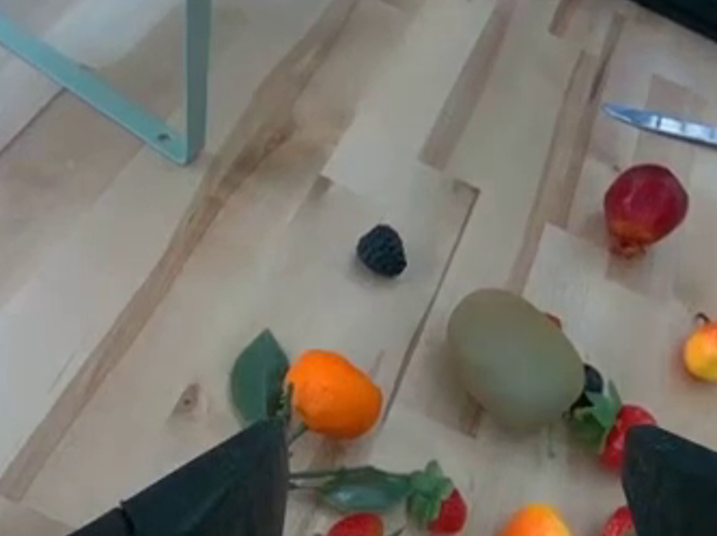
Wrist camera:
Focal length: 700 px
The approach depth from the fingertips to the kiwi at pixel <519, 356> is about 7.7 inches.
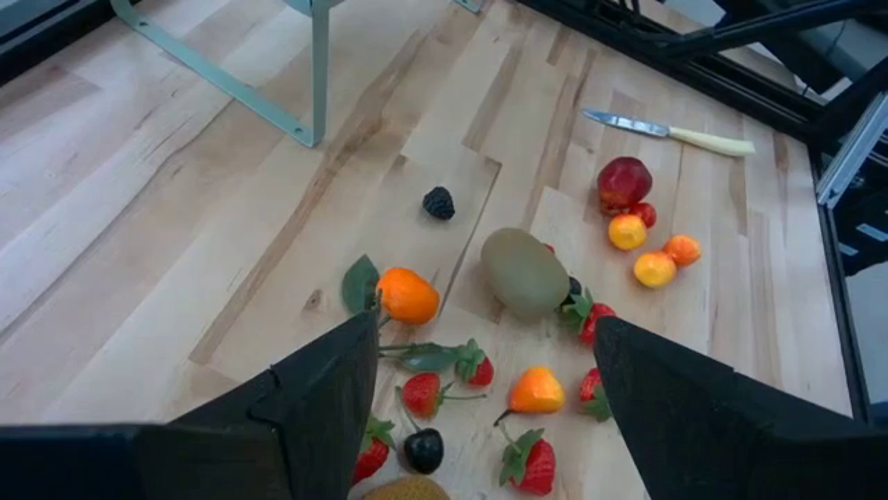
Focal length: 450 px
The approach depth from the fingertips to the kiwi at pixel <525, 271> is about 7.8 inches.
